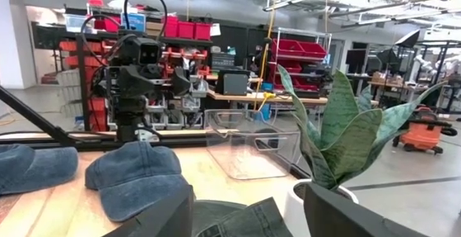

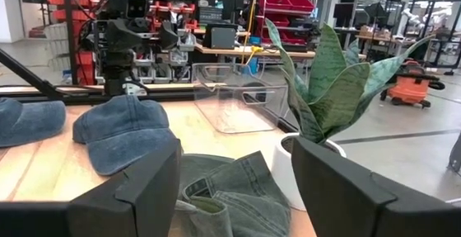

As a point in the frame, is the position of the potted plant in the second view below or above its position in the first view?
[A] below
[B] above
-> B
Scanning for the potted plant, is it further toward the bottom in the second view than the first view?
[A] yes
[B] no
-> B
